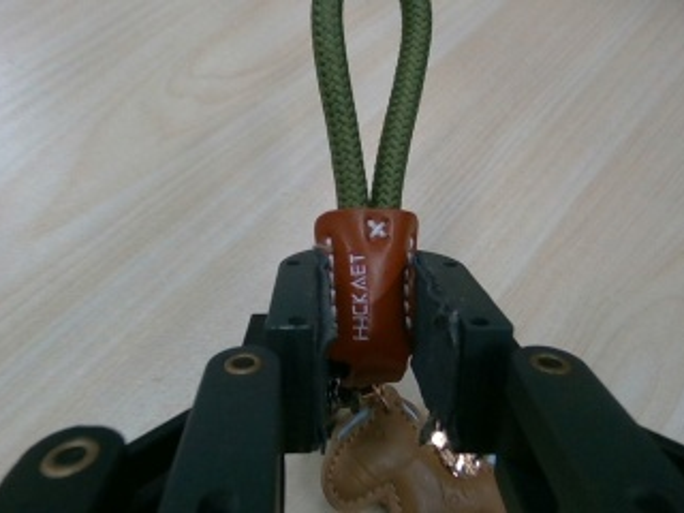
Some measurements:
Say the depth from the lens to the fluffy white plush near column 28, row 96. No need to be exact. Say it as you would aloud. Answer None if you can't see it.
None
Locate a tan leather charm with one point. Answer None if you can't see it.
column 381, row 471
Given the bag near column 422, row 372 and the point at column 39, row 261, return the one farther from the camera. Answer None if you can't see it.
None
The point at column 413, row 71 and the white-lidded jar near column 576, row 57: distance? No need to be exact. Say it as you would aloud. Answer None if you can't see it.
None
